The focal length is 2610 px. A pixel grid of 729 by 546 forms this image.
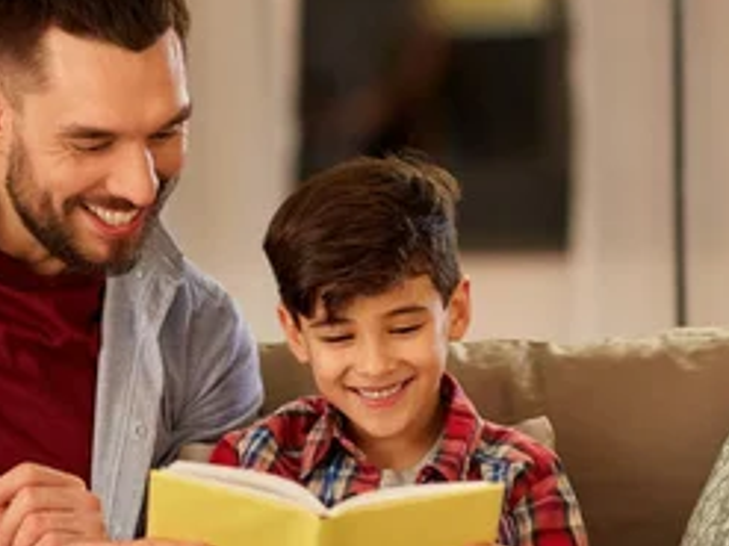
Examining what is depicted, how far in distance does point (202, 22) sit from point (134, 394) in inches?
102

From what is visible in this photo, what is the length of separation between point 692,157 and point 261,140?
828 millimetres

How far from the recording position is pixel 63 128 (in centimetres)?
244

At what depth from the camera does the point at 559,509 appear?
8.20ft

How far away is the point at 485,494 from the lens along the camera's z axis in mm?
2202

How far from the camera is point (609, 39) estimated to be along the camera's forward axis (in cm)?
507

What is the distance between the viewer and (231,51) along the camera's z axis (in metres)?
5.05

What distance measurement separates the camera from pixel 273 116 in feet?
16.6

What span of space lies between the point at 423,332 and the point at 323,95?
2854mm

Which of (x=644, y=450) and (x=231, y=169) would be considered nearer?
(x=644, y=450)

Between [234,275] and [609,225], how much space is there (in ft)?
2.40

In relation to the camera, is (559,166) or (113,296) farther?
(559,166)

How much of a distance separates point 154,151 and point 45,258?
19 centimetres

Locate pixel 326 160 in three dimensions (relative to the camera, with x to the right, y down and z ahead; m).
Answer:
(-0.08, -0.23, 5.30)

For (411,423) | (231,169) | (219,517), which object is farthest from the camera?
(231,169)

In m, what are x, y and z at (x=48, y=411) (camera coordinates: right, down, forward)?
(-0.31, 0.13, 2.52)

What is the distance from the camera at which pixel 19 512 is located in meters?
2.23

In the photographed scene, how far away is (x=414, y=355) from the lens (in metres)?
2.49

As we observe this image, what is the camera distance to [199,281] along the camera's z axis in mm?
2665

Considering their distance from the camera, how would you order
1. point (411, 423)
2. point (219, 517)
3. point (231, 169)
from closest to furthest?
point (219, 517), point (411, 423), point (231, 169)

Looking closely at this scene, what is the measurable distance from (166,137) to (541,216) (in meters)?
2.87

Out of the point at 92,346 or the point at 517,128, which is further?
the point at 517,128

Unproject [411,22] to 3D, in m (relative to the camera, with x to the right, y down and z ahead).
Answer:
(0.10, -0.51, 5.35)
